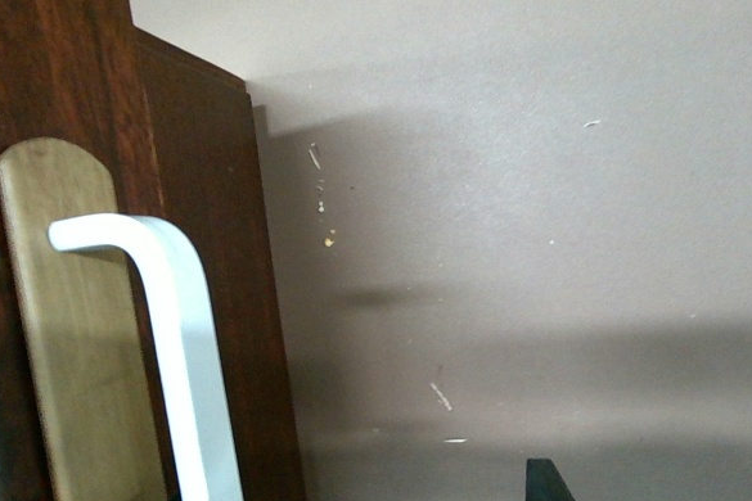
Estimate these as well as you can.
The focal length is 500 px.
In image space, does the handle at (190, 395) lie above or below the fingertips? The handle at (190, 395) appears above the fingertips in the photo.
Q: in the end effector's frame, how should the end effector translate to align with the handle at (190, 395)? Move 39 millimetres to the left and 41 millimetres up to align with the handle at (190, 395).
